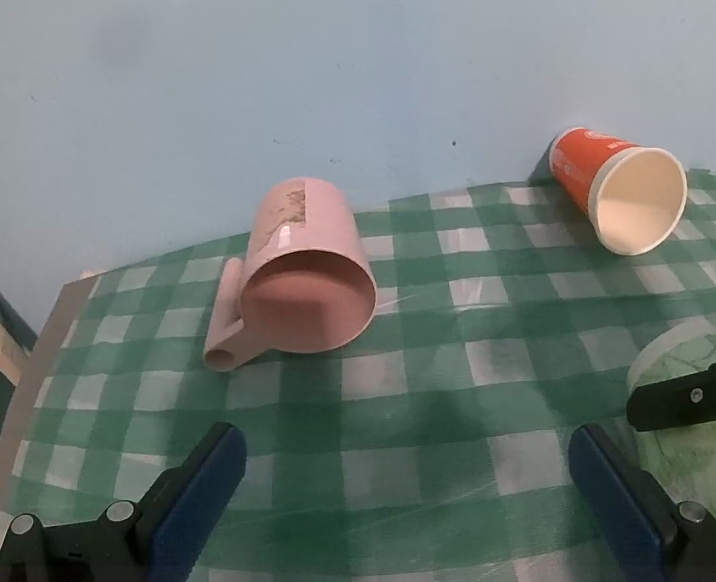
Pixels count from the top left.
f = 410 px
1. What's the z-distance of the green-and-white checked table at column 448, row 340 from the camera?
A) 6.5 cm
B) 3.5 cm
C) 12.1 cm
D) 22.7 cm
D
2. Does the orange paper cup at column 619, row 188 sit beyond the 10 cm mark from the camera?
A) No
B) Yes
B
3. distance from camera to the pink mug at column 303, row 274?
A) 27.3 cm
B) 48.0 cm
A
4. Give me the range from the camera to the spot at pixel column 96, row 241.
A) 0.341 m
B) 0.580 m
A
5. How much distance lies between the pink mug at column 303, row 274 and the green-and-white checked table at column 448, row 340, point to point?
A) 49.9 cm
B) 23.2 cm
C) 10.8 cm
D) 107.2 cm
C
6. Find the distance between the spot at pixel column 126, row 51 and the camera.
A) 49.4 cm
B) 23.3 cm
B
